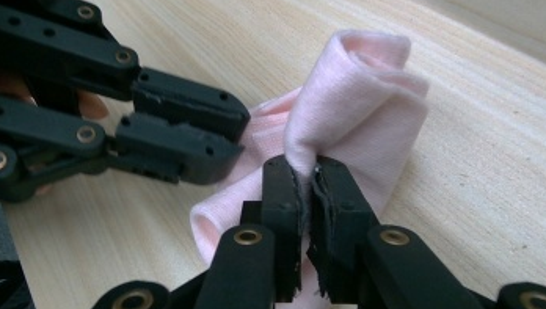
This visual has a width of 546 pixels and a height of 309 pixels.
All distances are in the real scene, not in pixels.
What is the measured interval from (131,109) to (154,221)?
67 millimetres

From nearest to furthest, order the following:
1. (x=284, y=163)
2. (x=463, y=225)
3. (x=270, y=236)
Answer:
(x=270, y=236) → (x=284, y=163) → (x=463, y=225)

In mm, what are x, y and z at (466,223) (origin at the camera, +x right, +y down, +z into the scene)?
(65, 23, 113)

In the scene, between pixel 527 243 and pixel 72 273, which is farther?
pixel 72 273

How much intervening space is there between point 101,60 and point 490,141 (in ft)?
0.444

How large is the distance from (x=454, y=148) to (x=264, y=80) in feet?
0.284

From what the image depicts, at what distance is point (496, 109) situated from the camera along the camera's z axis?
0.124 metres

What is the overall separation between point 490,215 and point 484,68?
0.190ft

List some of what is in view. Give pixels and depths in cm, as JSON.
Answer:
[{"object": "sock", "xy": [356, 93], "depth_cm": 8.1}]

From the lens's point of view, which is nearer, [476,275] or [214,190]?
[476,275]

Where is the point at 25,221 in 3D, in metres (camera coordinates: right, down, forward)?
(-0.130, 0.035, 0.177)

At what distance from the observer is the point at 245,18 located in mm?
183

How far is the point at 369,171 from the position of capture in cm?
9.5

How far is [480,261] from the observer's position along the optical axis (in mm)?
108

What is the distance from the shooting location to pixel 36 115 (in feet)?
0.313

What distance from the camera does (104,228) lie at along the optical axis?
0.522 feet

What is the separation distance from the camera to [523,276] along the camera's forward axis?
0.103m

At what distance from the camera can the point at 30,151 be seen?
9.5cm
